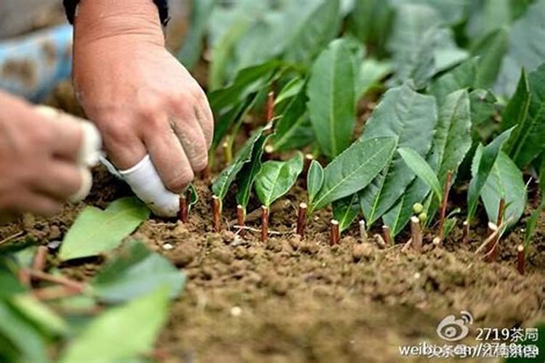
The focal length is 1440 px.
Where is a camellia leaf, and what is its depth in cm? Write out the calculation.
Pixel: (409, 133)
Edges: (370, 226), (413, 91)
Size in the image = √((413 - 370)² + (226 - 91)²) = 142 px
Actual size ≈ 9.4 cm
Depth = focal length × actual size / size in the image = 1440 × 9.4 / 142 = 95.3 cm
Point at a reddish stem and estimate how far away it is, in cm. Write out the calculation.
Pixel: (444, 206)
Edges: (439, 243), (449, 171)
Size in the image = √((449 - 439)² + (243 - 171)²) = 73 px
Actual size ≈ 4.6 cm
Depth = focal length × actual size / size in the image = 1440 × 4.6 / 73 = 90.7 cm
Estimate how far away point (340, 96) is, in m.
1.015
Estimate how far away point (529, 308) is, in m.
0.840
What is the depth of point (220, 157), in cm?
105.7
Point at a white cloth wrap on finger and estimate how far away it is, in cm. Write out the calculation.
Pixel: (149, 187)
Edges: (101, 159), (176, 213)
Size in the image = √((176 - 101)² + (213 - 159)²) = 92 px
Actual size ≈ 5.7 cm
Depth = focal length × actual size / size in the image = 1440 × 5.7 / 92 = 89.2 cm
